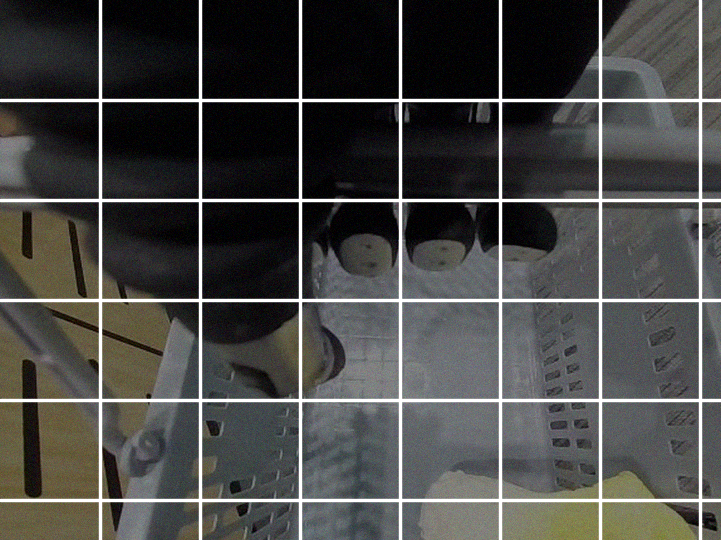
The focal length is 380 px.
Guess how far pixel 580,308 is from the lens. 286 millimetres
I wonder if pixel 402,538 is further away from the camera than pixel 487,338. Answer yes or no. No
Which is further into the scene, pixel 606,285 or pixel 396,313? Pixel 396,313
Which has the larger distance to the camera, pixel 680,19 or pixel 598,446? Pixel 680,19
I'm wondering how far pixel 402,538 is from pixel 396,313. 193 millimetres
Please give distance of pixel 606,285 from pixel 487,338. 131 millimetres
